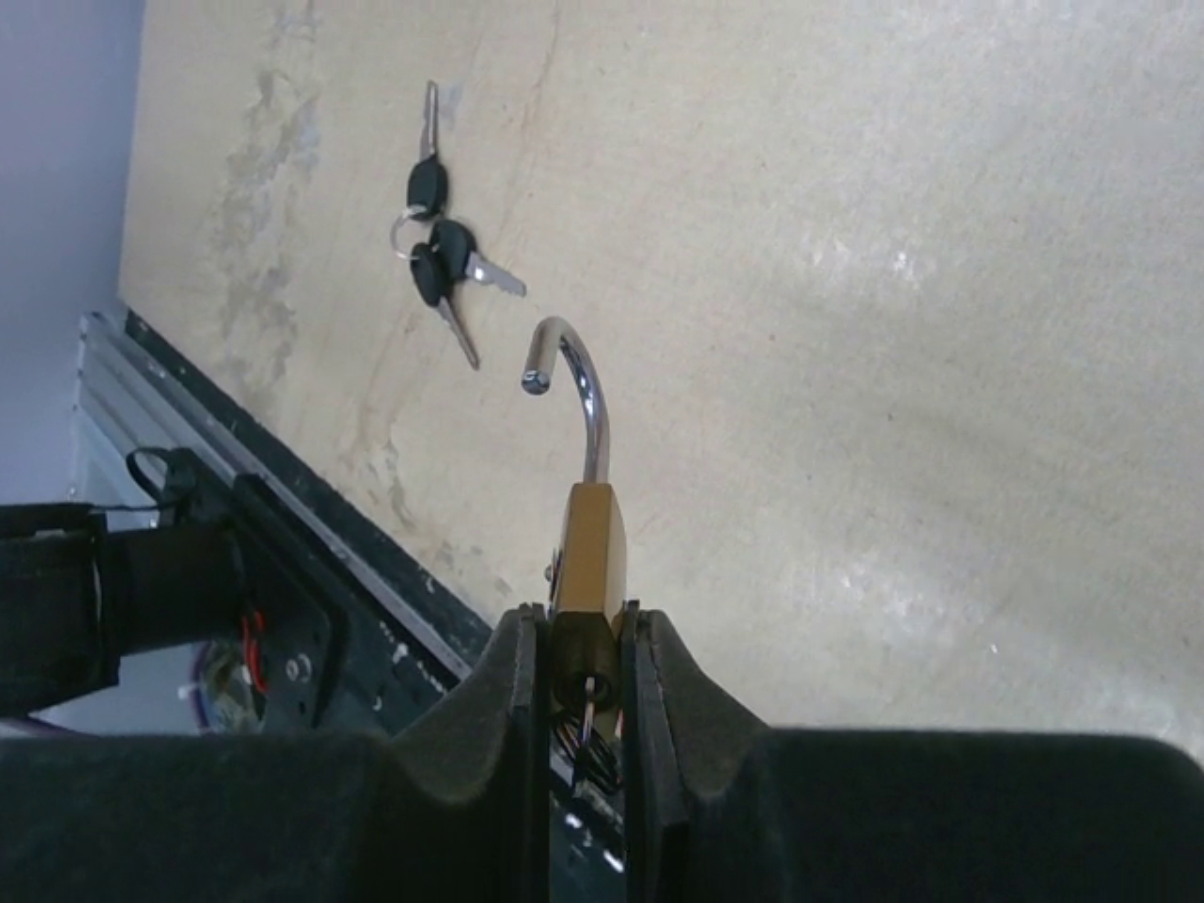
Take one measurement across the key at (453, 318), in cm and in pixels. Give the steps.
True size ≈ 5.1 cm
Endpoints: (412, 249), (479, 360)
Size in the image = √((479 − 412)² + (360 − 249)²) = 130 px
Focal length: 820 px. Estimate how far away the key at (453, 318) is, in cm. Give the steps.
Depth = focal length × true size ÷ size in the image = 820 × 5.1 ÷ 130 = 32.2 cm
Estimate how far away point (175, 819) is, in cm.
3.2
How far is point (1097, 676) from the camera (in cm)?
17.8
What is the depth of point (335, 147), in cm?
37.3
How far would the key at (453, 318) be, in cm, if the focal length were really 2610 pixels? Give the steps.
Depth = focal length × true size ÷ size in the image = 2610 × 5.1 ÷ 130 = 102.4 cm
